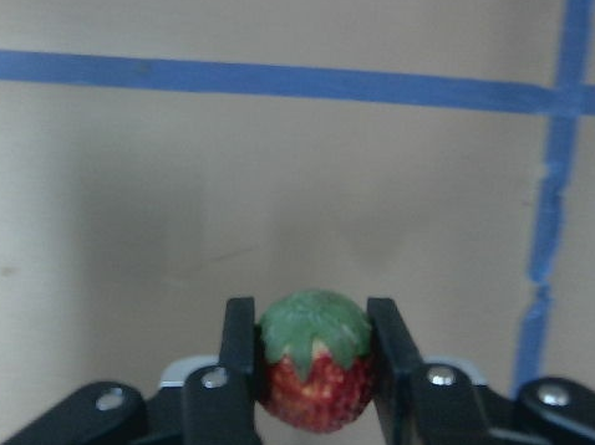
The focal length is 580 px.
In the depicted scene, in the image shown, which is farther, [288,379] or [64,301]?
[64,301]

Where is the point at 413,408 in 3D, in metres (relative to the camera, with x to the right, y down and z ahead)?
(0.022, 0.035, 0.112)

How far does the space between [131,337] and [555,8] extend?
0.18m

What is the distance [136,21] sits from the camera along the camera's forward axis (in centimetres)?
18.5

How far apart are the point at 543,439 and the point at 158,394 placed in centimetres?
7.0

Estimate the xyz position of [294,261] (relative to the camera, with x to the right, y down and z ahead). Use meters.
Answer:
(-0.001, 0.014, 0.207)

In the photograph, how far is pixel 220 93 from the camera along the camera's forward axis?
191 mm

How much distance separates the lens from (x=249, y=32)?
187 millimetres

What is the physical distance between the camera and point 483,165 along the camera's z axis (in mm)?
199

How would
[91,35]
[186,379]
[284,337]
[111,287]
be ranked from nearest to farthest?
1. [186,379]
2. [284,337]
3. [91,35]
4. [111,287]

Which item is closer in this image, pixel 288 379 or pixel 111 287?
pixel 288 379

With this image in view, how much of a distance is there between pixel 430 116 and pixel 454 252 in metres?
0.05

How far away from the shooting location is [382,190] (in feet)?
0.66

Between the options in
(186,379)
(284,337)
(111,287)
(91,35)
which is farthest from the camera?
(111,287)

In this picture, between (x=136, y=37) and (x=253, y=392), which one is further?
(x=136, y=37)

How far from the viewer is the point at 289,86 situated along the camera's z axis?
0.627ft

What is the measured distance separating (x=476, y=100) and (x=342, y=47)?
47 millimetres

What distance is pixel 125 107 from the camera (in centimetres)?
19.2

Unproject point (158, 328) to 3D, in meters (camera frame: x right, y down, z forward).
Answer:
(-0.051, 0.039, 0.213)

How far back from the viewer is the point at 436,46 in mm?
189

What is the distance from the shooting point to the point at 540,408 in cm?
10.8

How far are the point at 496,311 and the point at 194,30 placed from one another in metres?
0.14

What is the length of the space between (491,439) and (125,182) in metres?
0.15
